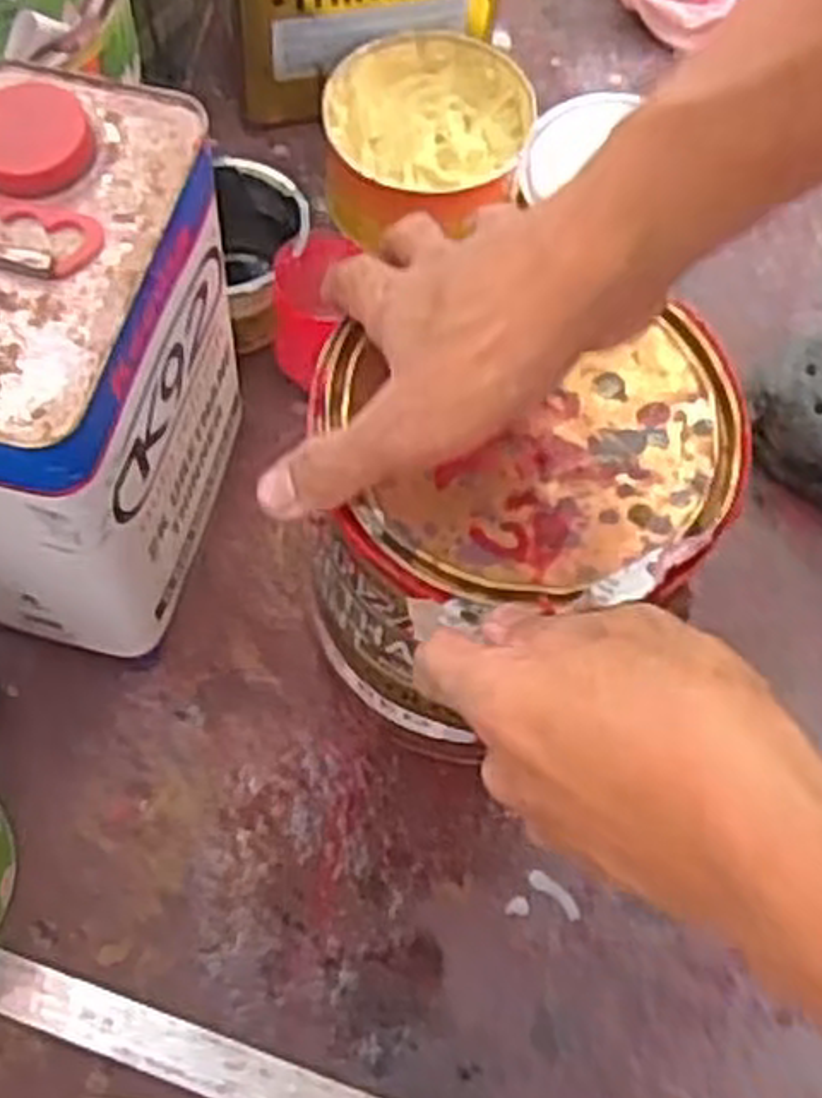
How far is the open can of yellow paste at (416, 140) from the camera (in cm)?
74.4
